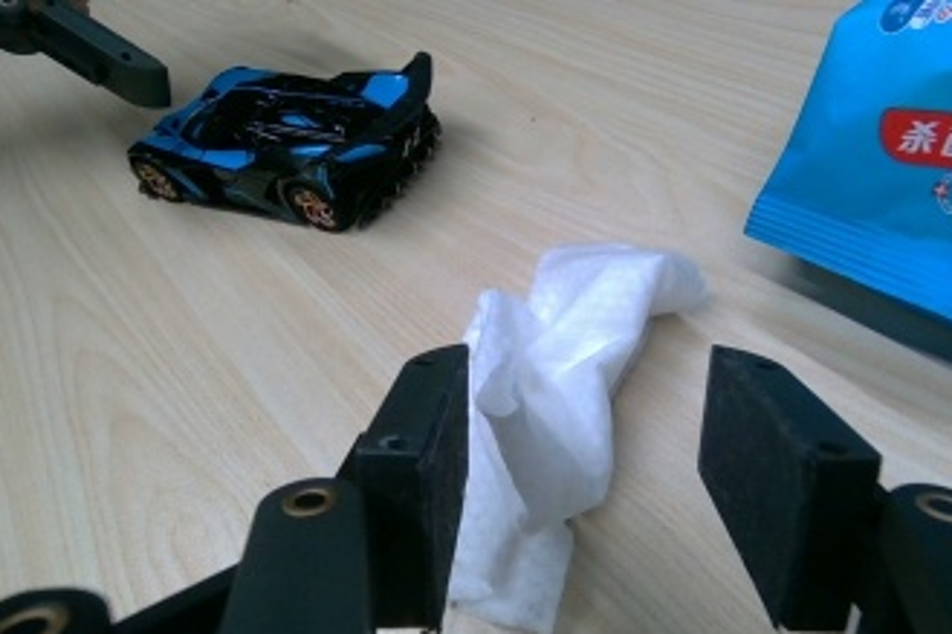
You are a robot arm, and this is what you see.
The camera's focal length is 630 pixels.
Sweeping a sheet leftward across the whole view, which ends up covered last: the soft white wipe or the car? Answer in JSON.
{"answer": "the car"}
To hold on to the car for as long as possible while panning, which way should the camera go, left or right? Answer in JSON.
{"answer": "left"}
